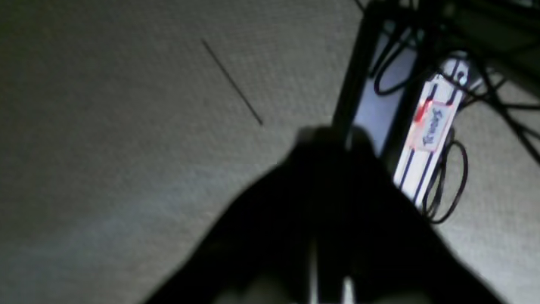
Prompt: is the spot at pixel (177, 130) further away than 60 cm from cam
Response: yes

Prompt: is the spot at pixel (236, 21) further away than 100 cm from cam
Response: no

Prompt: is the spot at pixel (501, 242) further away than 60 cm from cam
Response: yes

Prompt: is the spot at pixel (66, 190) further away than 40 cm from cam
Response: yes

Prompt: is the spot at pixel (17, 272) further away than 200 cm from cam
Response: no

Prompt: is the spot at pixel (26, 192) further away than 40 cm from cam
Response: yes

